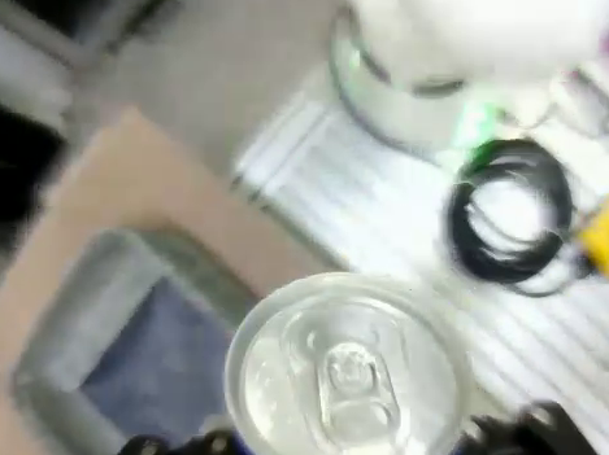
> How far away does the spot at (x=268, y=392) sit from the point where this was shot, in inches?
3.8 inches
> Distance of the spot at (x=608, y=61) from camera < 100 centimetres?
yes
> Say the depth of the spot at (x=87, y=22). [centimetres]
132.8 centimetres
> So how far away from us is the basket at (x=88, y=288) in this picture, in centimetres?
38.8 centimetres
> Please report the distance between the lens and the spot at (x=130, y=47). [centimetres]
145.8 centimetres
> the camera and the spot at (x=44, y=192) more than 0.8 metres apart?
yes
